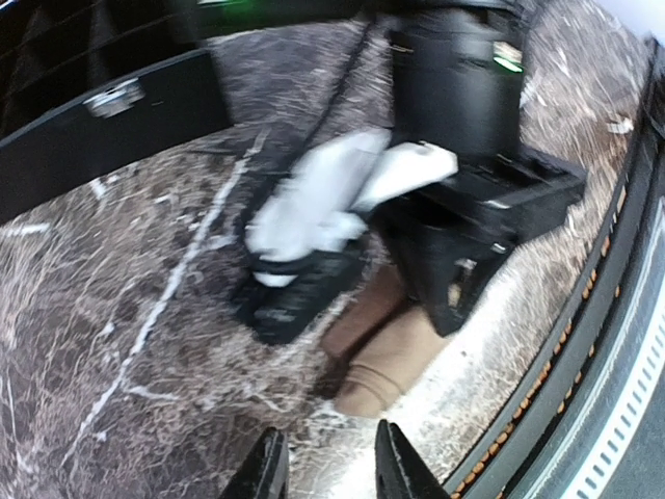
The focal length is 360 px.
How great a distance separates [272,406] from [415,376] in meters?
0.08

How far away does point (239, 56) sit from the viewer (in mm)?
267

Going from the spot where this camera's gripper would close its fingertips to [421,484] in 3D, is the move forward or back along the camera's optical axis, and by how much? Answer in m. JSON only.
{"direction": "back", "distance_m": 0.033}

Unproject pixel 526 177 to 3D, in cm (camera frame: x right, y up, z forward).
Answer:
(6.7, 2.5, 10.4)

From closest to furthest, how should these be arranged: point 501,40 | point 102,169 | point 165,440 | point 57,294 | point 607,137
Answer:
point 501,40
point 165,440
point 57,294
point 102,169
point 607,137

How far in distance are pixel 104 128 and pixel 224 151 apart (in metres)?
0.09

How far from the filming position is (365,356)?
0.17 meters

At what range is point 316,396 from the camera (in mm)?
192

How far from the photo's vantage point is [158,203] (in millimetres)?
224

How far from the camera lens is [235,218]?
0.730 feet

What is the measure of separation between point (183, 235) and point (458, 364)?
190 millimetres

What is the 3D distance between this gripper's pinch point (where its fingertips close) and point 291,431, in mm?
110

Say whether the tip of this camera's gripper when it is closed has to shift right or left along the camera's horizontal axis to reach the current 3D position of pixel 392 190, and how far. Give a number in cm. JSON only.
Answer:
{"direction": "right", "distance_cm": 1.9}

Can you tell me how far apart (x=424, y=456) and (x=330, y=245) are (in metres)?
0.15

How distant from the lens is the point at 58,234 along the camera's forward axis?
0.706 ft

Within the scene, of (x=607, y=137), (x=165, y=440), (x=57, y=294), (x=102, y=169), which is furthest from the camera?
(x=607, y=137)

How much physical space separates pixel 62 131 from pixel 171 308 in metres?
0.13

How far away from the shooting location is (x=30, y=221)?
0.22m

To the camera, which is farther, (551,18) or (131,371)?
(551,18)

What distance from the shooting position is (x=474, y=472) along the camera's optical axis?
18.2 cm

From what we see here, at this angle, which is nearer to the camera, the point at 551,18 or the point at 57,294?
the point at 57,294

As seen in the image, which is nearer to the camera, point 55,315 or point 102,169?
point 55,315

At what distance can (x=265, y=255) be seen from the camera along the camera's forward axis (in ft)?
0.39

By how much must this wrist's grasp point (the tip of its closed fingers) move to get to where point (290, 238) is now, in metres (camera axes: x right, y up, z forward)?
(-0.013, 0.056, 0.025)

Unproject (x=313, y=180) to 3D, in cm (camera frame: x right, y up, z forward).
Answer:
(-0.4, 2.6, 12.8)

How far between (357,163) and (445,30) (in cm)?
5.5

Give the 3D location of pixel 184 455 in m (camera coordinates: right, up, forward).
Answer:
(-0.083, -0.122, 0.178)
